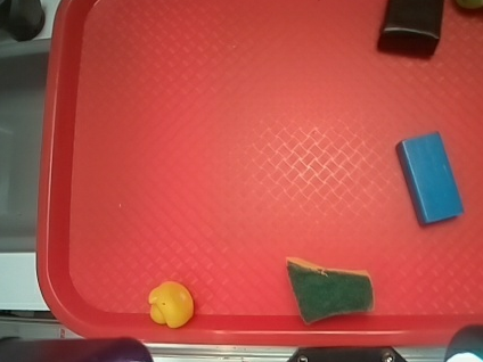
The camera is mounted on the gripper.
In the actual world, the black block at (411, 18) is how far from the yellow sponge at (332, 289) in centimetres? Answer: 21.1
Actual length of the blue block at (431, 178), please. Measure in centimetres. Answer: 6.4
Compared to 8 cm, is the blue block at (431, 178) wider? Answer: No
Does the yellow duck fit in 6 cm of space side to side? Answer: Yes
